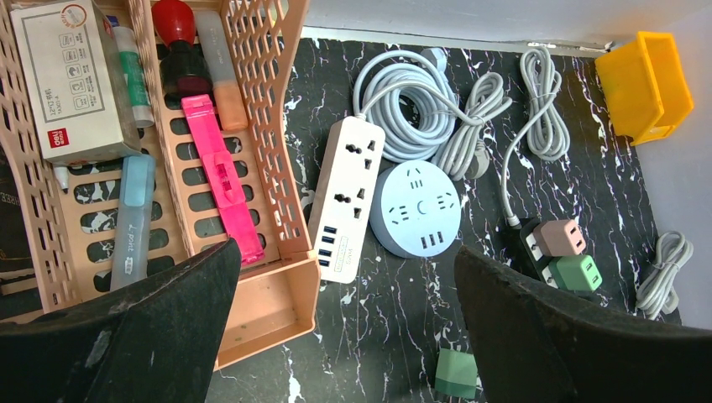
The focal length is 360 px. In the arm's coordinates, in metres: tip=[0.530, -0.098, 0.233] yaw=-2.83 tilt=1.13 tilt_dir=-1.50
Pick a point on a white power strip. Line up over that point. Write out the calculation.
White power strip: at (357, 138)
Going straight down, the gripper lands at: (242, 264)
Offset right in the picture ≈ 0.093 m
Offset up in the picture ≈ 0.121 m
Picture right, in the arm's axes = (cos(yaw), sin(yaw)) = (cos(-2.83), sin(-2.83)) = (-0.952, -0.307)
Picture up, in the arm's axes = (-sin(yaw), cos(yaw)) = (0.307, -0.952)
Move = offset right · picture right + offset up · picture up = 0.093 · (-0.952, -0.307) + 0.121 · (0.307, -0.952) = (-0.051, -0.144) m
Goal = tip + move = (0.530, -0.098) + (-0.051, -0.144) = (0.479, -0.242) m
Length of the move = √((-0.051)² + (-0.144)²) = 0.153 m
Lined up to begin with (within 0.02 m)? 0.153 ≥ 0.02, so no
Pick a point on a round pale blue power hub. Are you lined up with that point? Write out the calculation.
Round pale blue power hub: at (414, 218)
Going straight down, the gripper lands at: (242, 264)
Offset right in the picture ≈ 0.172 m
Offset up in the picture ≈ 0.051 m
Picture right, in the arm's axes = (cos(yaw), sin(yaw)) = (cos(-2.83), sin(-2.83)) = (-0.952, -0.307)
Picture up, in the arm's axes = (-sin(yaw), cos(yaw)) = (0.307, -0.952)
Move = offset right · picture right + offset up · picture up = 0.172 · (-0.952, -0.307) + 0.051 · (0.307, -0.952) = (-0.148, -0.101) m
Goal = tip + move = (0.530, -0.098) + (-0.148, -0.101) = (0.382, -0.199) m
Length of the move = √((-0.148)² + (-0.101)²) = 0.179 m
Lined up (within 0.02 m)? 0.179 ≥ 0.02, so no
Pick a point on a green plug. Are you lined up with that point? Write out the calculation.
Green plug: at (574, 270)
Going straight down, the gripper lands at: (242, 264)
Offset right in the picture ≈ 0.384 m
Offset up in the picture ≈ -0.004 m
Picture right, in the arm's axes = (cos(yaw), sin(yaw)) = (cos(-2.83), sin(-2.83)) = (-0.952, -0.307)
Picture up, in the arm's axes = (-sin(yaw), cos(yaw)) = (0.307, -0.952)
Move = offset right · picture right + offset up · picture up = 0.384 · (-0.952, -0.307) + (-0.004) · (0.307, -0.952) = (-0.367, -0.114) m
Goal = tip + move = (0.530, -0.098) + (-0.367, -0.114) = (0.163, -0.212) m
Length of the move = √((-0.367)² + (-0.114)²) = 0.384 m
Lined up (within 0.02 m)? 0.384 ≥ 0.02, so no
